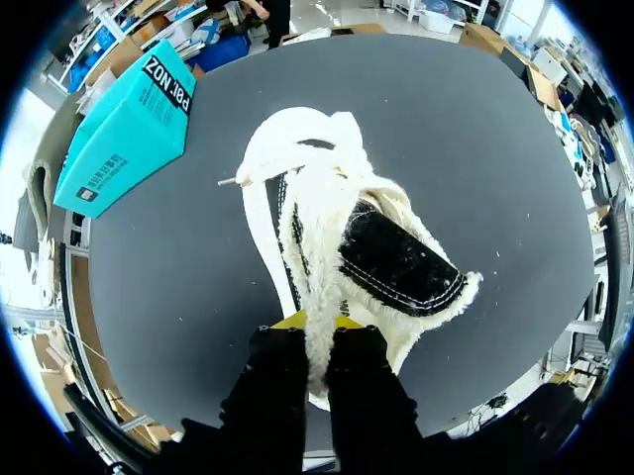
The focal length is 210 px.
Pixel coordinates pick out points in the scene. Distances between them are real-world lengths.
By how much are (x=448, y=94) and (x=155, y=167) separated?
496 mm

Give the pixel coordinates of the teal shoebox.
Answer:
[130, 130]

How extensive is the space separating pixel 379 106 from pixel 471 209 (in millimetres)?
178

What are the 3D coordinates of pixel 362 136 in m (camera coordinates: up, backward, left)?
(0.116, -0.231, -0.052)

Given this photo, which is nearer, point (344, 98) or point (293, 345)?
point (293, 345)

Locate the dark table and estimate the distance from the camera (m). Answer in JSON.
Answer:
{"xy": [476, 130], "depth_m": 0.217}

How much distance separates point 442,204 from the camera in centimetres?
20.5

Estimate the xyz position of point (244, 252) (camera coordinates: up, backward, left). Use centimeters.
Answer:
(-2.3, -22.1, 8.3)

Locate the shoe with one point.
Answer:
(318,208)

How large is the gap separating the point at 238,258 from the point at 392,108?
10.82 inches

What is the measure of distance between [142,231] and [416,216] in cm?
39.4

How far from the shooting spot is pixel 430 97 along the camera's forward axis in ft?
0.769

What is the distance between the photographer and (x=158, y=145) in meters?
0.222

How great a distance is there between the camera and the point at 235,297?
0.213 metres

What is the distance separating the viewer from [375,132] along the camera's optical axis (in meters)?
0.230

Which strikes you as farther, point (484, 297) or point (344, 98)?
point (344, 98)

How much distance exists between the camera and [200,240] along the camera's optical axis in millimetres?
231

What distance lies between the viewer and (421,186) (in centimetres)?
21.1

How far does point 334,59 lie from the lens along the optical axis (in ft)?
0.887

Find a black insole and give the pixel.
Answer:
(402, 262)

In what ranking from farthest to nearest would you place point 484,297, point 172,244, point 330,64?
point 330,64 > point 172,244 > point 484,297
